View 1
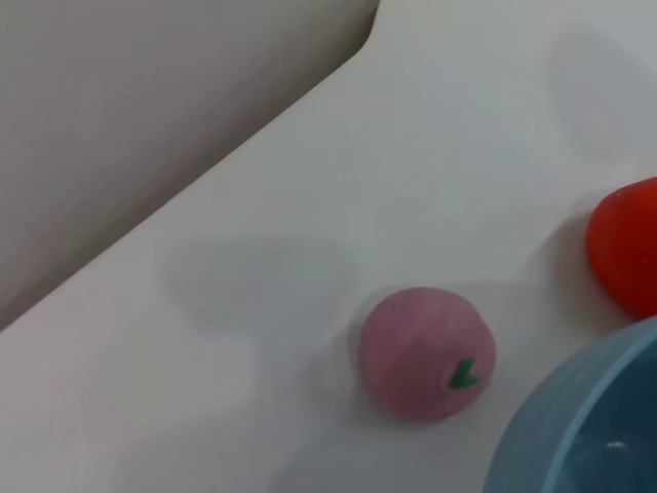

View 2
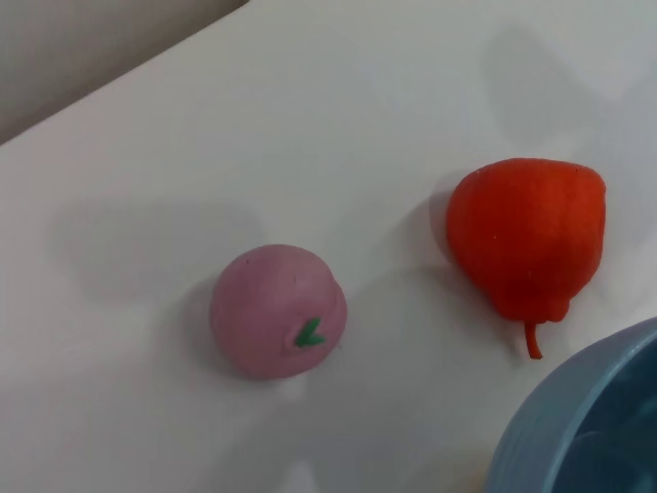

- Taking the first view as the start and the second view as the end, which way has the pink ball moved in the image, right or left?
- left
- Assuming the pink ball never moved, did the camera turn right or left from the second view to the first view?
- left
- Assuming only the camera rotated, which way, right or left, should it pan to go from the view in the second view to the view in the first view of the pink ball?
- left
